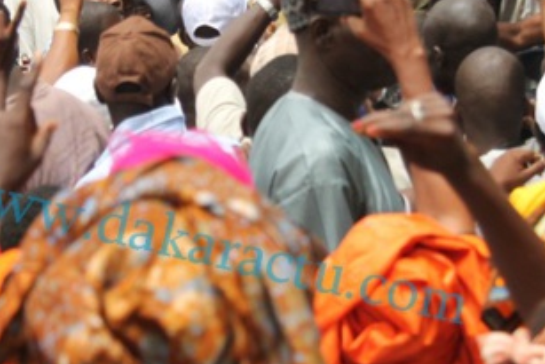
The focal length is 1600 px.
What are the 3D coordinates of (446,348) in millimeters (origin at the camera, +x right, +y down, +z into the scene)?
(366, 352, 3381)

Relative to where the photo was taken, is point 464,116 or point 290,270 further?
point 464,116

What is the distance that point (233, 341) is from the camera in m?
1.87

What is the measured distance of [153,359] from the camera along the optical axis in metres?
1.83

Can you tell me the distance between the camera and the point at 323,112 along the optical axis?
3.94 metres

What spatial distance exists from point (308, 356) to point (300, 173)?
6.10 ft

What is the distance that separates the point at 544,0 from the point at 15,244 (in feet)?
6.81

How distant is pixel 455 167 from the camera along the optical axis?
9.23 ft

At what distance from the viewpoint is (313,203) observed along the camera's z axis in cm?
376

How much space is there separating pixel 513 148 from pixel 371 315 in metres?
1.95

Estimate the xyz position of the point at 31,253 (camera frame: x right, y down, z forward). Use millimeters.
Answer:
(-309, 91, 2034)

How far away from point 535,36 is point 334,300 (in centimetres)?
388

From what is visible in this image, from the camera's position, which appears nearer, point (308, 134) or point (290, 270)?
point (290, 270)

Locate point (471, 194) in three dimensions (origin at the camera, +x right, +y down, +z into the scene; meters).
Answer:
(0.35, 0.02, 2.87)

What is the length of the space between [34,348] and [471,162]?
3.61 ft

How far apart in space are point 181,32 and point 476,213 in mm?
5821

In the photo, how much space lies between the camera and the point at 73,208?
2039 mm

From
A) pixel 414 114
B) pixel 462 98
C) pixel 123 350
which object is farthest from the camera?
pixel 462 98

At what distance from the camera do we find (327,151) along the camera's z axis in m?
3.78

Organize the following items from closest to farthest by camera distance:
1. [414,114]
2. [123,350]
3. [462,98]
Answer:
1. [123,350]
2. [414,114]
3. [462,98]

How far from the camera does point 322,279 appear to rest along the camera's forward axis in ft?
11.0

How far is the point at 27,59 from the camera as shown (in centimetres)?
722

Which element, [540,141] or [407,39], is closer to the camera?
[407,39]
